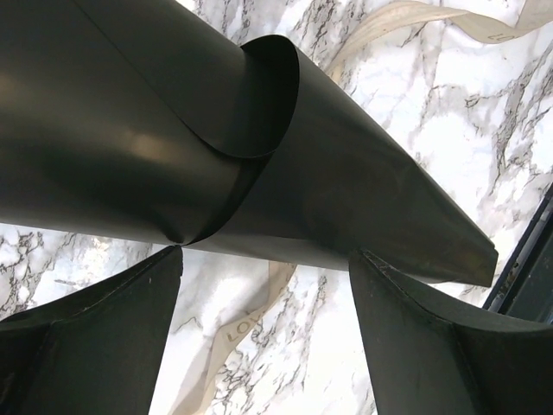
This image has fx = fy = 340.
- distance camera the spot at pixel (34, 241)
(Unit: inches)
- 7.3 inches.
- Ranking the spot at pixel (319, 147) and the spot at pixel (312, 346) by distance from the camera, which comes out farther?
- The spot at pixel (312, 346).
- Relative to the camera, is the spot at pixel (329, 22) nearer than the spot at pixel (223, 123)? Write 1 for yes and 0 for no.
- 0
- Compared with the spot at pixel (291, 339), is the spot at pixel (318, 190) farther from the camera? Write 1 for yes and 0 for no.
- 0
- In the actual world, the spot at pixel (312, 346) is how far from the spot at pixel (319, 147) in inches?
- 7.1 inches.
